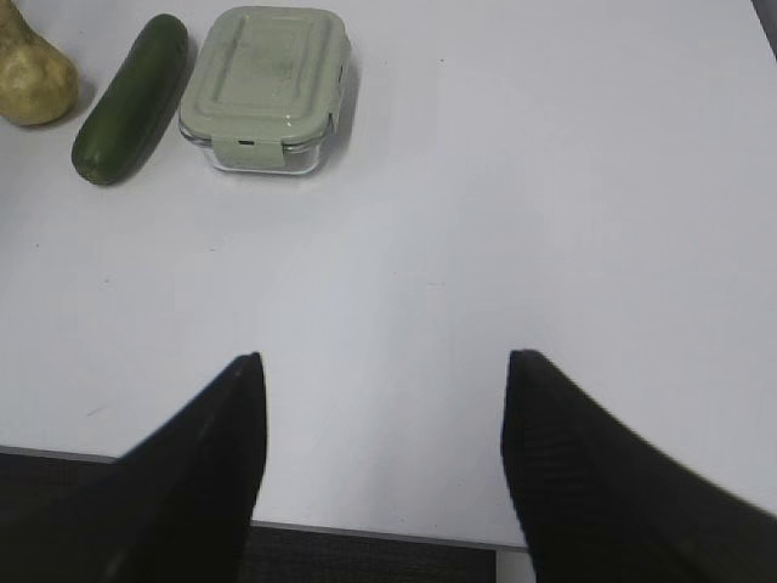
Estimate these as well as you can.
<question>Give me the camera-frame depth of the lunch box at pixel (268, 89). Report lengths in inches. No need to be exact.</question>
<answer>16 inches.</answer>
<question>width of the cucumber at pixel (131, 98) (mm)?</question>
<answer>49 millimeters.</answer>
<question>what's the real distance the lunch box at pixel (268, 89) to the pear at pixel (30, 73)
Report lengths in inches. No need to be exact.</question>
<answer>7 inches.</answer>
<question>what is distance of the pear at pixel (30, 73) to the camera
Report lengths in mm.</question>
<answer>429 millimeters.</answer>
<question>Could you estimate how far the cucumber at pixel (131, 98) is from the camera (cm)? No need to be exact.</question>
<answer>42 centimeters.</answer>
